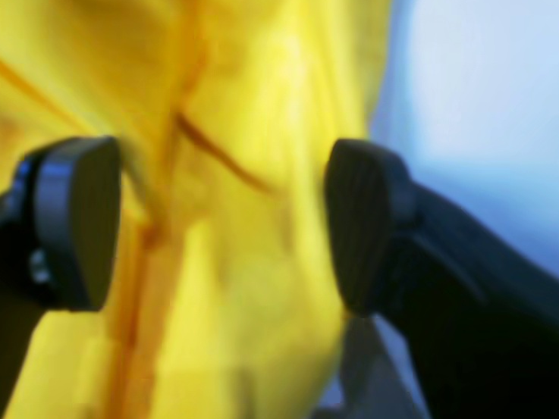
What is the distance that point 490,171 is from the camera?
134 mm

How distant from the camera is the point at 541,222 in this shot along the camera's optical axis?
133 mm

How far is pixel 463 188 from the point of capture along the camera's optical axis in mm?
136

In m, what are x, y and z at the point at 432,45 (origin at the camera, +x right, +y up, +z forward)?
(0.047, 0.051, 0.135)

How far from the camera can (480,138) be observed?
0.13m

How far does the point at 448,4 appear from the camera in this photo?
0.436 feet

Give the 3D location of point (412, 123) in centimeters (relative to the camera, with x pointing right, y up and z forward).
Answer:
(4.1, 2.7, 13.8)

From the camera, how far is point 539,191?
132 mm

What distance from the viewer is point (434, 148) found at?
137 mm

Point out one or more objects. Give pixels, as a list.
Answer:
- t-shirt [219, 70]

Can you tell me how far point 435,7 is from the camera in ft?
0.44
